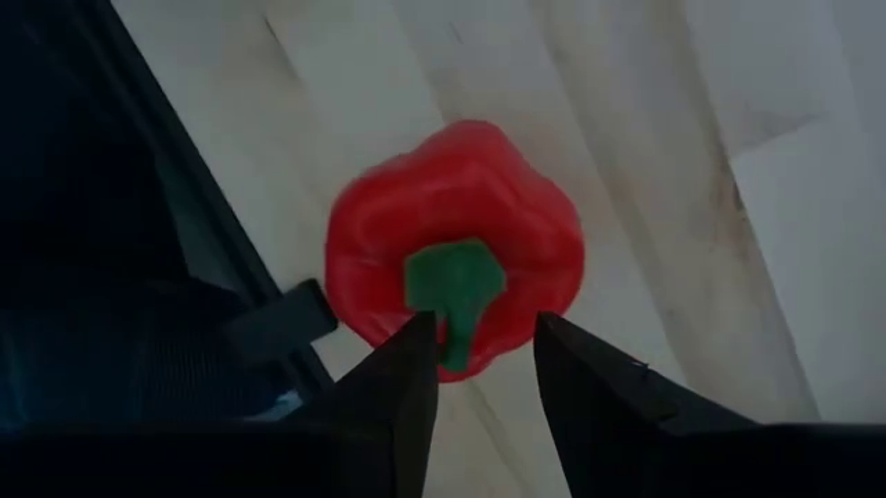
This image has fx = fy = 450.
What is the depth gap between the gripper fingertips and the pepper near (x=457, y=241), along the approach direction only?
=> About 0.014m
